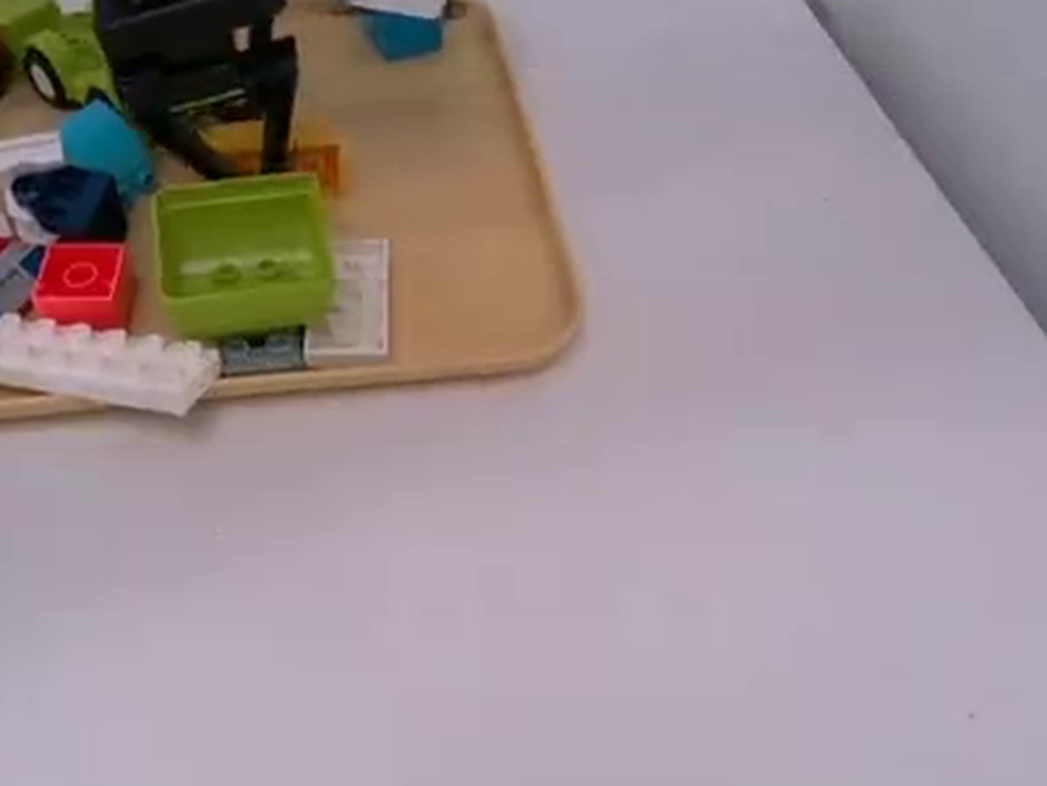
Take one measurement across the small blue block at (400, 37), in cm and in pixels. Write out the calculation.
Real size ≈ 3.9 cm
Opposite edges: (367, 34), (442, 43)
Size in the image = √((442 - 367)² + (43 - 34)²) = 76 px
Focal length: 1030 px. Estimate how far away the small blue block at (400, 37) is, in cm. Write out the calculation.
Depth = focal length × real size / size in the image = 1030 × 3.9 / 76 = 52.9 cm
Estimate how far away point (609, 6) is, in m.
0.559
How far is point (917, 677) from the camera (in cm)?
33.6
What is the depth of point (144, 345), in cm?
38.7
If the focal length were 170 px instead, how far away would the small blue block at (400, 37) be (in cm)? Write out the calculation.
Depth = focal length × real size / size in the image = 170 × 3.9 / 76 = 8.7 cm
